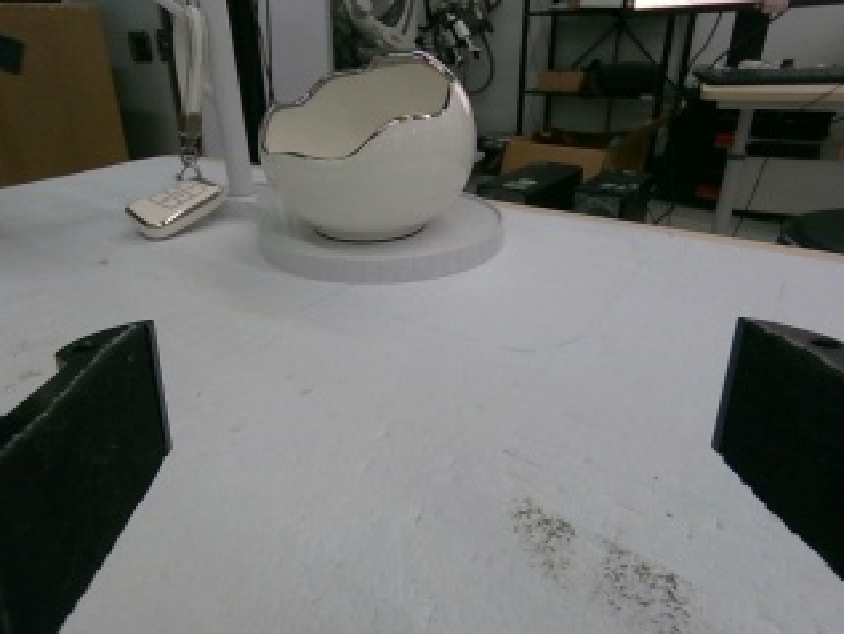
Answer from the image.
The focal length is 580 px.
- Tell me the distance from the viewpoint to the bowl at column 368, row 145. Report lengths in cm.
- Close to 30.3 cm.
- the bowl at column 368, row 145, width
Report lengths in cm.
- 12.0 cm, roughly.
